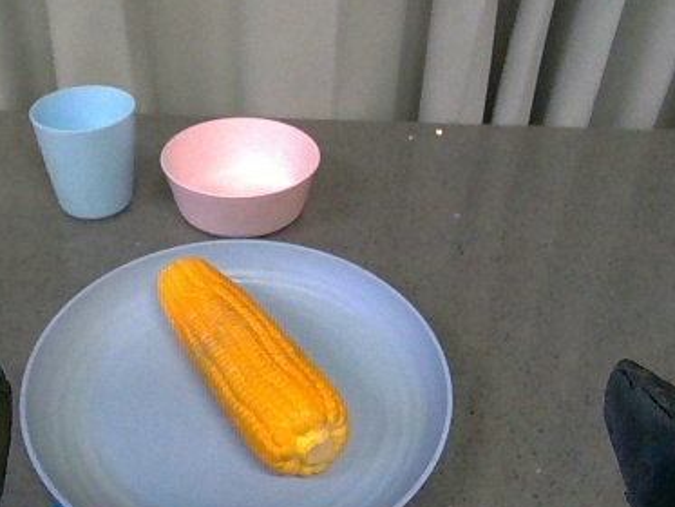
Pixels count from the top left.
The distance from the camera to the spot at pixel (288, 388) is 34.7 cm.
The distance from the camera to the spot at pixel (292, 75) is 67.8 cm.
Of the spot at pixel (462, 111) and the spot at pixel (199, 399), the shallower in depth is the spot at pixel (199, 399).
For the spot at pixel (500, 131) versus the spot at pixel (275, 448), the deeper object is the spot at pixel (500, 131).
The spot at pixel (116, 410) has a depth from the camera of 38.4 cm.
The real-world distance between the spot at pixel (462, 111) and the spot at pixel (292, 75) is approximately 16.6 cm.
